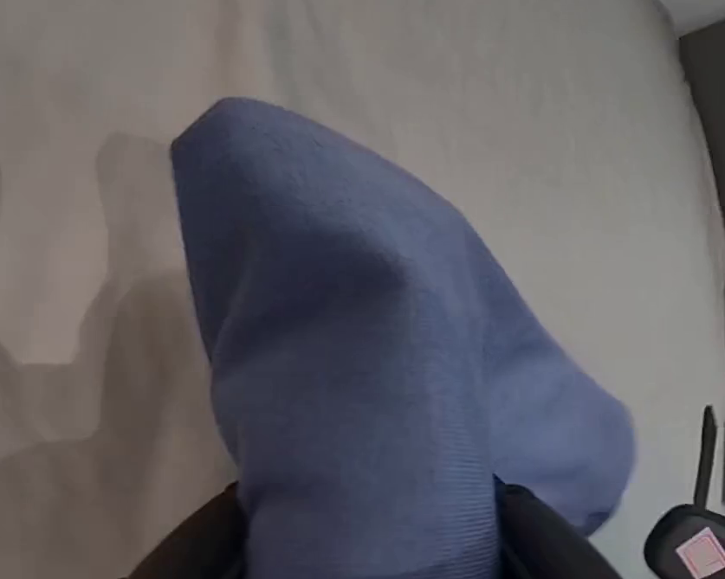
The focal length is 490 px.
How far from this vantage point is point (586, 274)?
0.986 feet

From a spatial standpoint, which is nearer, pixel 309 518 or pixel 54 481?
pixel 309 518

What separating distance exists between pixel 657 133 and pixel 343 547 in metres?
0.70

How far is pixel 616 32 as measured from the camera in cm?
53.5

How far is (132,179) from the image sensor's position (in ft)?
0.39

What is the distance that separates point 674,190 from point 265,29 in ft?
2.12

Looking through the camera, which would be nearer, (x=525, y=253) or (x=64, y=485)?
(x=64, y=485)

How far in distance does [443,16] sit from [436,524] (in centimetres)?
24.2

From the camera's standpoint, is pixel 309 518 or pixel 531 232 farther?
pixel 531 232

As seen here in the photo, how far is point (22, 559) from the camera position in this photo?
3.46 inches

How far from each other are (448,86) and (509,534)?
20.1 cm

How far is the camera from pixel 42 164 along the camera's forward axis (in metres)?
0.10

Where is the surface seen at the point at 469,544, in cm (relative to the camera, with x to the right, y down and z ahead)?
(1.6, 4.0, 7.0)

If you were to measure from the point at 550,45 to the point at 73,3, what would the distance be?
33.9 centimetres

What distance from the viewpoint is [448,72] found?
222 mm

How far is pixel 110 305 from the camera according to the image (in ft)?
0.37

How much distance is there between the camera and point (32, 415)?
0.10 m

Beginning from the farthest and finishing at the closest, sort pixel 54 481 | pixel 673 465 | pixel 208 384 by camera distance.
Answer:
pixel 673 465 > pixel 208 384 > pixel 54 481

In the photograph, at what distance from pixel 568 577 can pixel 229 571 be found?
0.05 meters

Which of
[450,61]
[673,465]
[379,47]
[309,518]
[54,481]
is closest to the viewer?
[309,518]

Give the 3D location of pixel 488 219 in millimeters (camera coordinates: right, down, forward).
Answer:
(60, -33, 226)

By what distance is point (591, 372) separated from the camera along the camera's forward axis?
11.21 inches

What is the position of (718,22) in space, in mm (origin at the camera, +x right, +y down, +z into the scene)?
(1142, -846, 1148)
